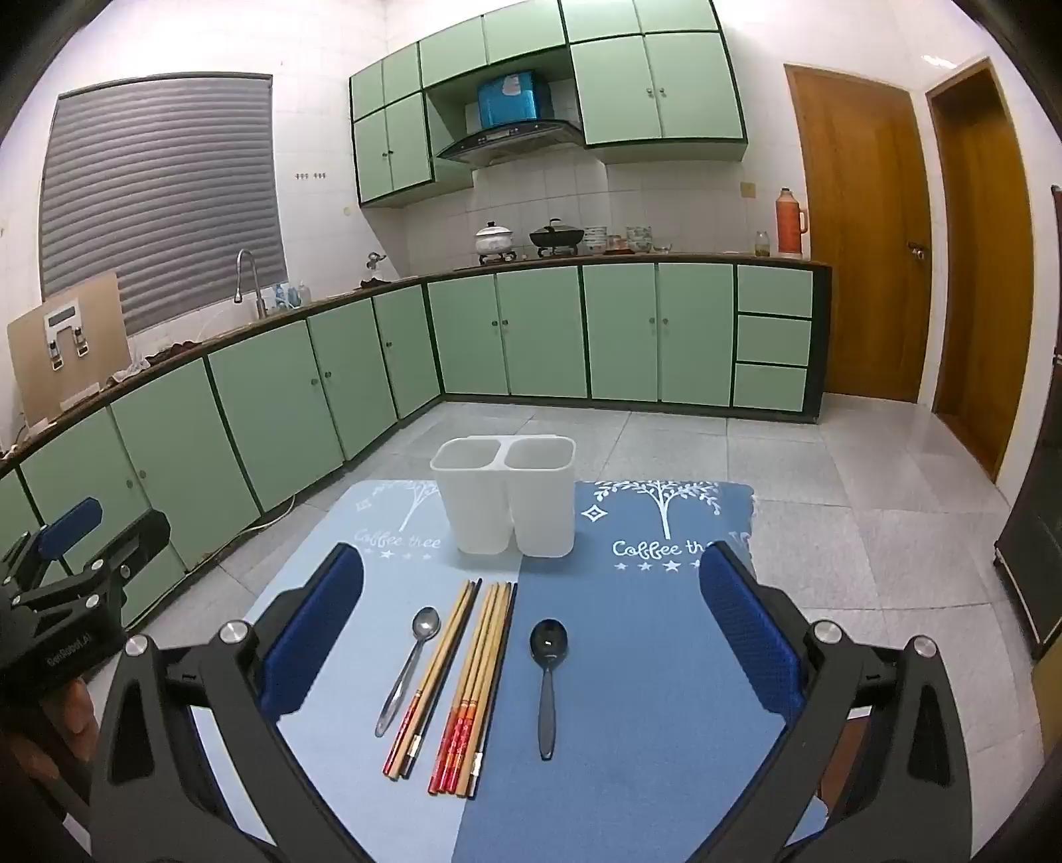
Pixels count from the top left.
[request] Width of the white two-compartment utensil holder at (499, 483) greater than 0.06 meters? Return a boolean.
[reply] True
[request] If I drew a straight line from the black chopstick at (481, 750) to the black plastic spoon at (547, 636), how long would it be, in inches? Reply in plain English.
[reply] From the black chopstick at (481, 750) to the black plastic spoon at (547, 636) it is 4.8 inches.
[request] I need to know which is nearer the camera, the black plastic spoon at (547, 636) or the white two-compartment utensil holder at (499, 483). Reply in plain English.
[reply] Comparing how far the black plastic spoon at (547, 636) and the white two-compartment utensil holder at (499, 483) are from the camera, the nearer is the black plastic spoon.
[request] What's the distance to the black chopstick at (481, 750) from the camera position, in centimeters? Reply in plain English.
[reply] Measured from the camera, the black chopstick at (481, 750) is 24.6 centimeters away.
